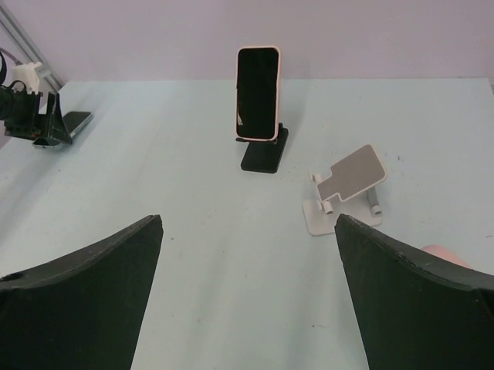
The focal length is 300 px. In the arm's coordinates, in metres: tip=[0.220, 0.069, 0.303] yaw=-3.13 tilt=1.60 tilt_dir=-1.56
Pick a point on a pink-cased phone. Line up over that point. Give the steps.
Pink-cased phone: at (251, 139)
Going straight down, the gripper lands at: (294, 352)
Gap right in the image ~ -0.038 m
Gap up in the image ~ 0.316 m
Image right, in the arm's axes = (cos(yaw), sin(yaw)) = (cos(-3.13), sin(-3.13)) = (-1.000, -0.012)
Image up, in the arm's axes = (-sin(yaw), cos(yaw)) = (0.012, -1.000)
Move = gap right * image right + gap up * image up = -0.038 * (-1.000, -0.012) + 0.316 * (0.012, -1.000) = (0.042, -0.316) m
Goal = tip + move = (0.220, 0.069) + (0.042, -0.316) = (0.262, -0.247) m
Distance to move = sqrt(0.042**2 + (-0.316)**2) = 0.319 m
Lined up to begin with (within 0.02 m)? 0.319 >= 0.02, so no
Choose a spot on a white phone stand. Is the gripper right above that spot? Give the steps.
White phone stand: at (347, 193)
Going straight down, the gripper lands at: (294, 352)
Gap right in the image ~ 0.091 m
Gap up in the image ~ 0.161 m
Image right, in the arm's axes = (cos(yaw), sin(yaw)) = (cos(-3.13), sin(-3.13)) = (-1.000, -0.012)
Image up, in the arm's axes = (-sin(yaw), cos(yaw)) = (0.012, -1.000)
Move = gap right * image right + gap up * image up = 0.091 * (-1.000, -0.012) + 0.161 * (0.012, -1.000) = (-0.089, -0.162) m
Goal = tip + move = (0.220, 0.069) + (-0.089, -0.162) = (0.131, -0.093) m
Distance to move = sqrt((-0.089)**2 + (-0.162)**2) = 0.185 m
Lined up (within 0.02 m)? 0.185 >= 0.02, so no
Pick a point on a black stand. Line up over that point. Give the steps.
Black stand: at (263, 154)
Going straight down, the gripper lands at: (294, 352)
Gap right in the image ~ -0.025 m
Gap up in the image ~ 0.332 m
Image right, in the arm's axes = (cos(yaw), sin(yaw)) = (cos(-3.13), sin(-3.13)) = (-1.000, -0.012)
Image up, in the arm's axes = (-sin(yaw), cos(yaw)) = (0.012, -1.000)
Move = gap right * image right + gap up * image up = -0.025 * (-1.000, -0.012) + 0.332 * (0.012, -1.000) = (0.029, -0.332) m
Goal = tip + move = (0.220, 0.069) + (0.029, -0.332) = (0.249, -0.263) m
Distance to move = sqrt(0.029**2 + (-0.332)**2) = 0.333 m
Lined up to begin with (within 0.02 m)? 0.333 >= 0.02, so no
